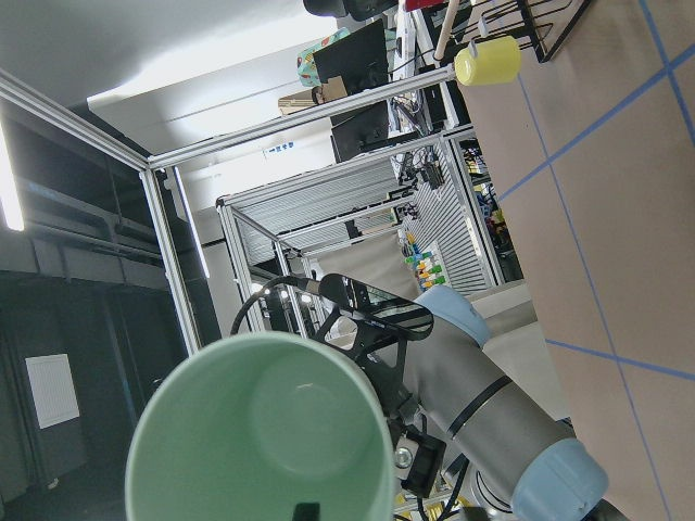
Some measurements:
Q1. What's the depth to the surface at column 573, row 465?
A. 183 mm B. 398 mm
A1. B

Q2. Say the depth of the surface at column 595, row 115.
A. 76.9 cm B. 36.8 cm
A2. A

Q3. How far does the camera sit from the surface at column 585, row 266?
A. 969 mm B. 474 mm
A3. A

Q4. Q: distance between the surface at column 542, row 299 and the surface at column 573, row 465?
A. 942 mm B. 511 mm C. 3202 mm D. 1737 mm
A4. A

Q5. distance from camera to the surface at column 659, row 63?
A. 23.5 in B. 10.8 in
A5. A

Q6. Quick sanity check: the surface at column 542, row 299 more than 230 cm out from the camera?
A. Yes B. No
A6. B

